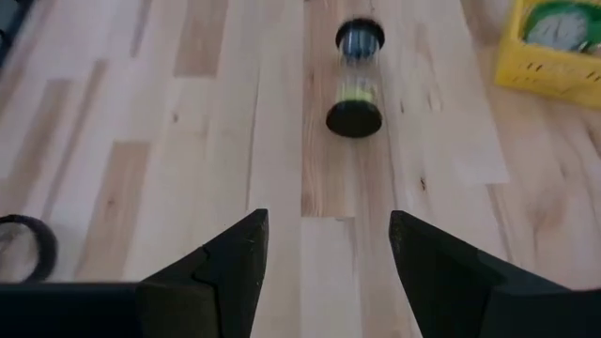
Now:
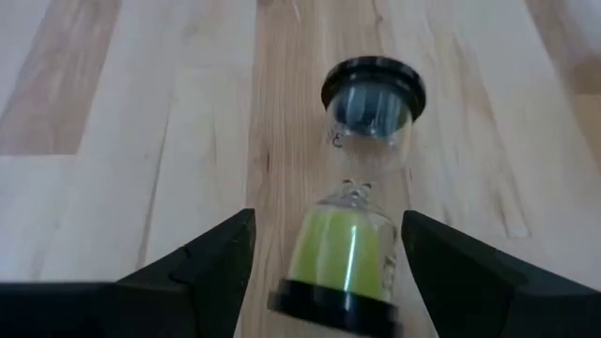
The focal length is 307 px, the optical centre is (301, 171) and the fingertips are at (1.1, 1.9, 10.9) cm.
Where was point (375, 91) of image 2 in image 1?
[361, 33]
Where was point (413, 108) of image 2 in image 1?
[379, 41]
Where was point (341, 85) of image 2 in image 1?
[345, 32]
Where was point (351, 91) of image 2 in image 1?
[350, 35]
